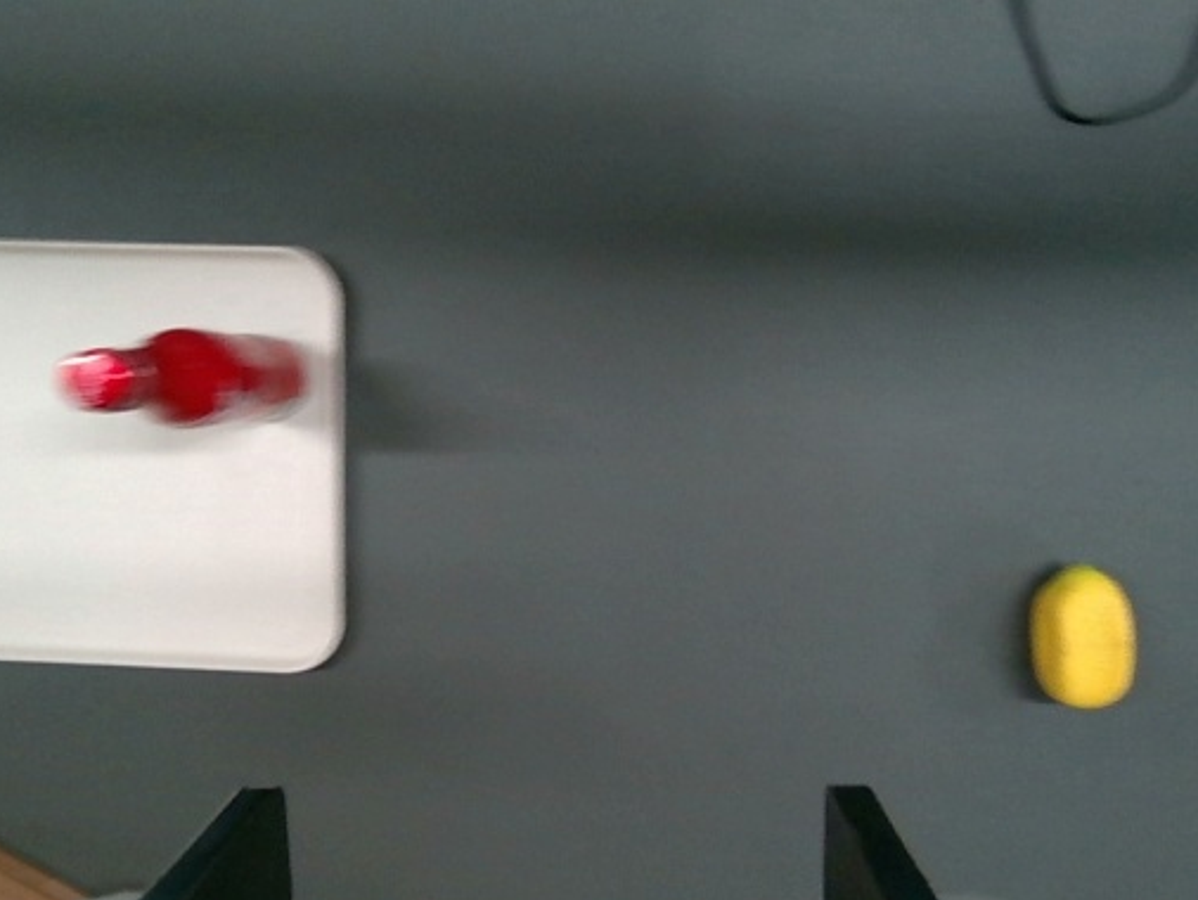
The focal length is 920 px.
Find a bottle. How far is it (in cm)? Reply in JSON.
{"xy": [190, 377], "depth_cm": 43.8}
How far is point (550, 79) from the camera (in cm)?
53.7
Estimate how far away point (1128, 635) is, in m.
0.526
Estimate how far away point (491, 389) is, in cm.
56.2
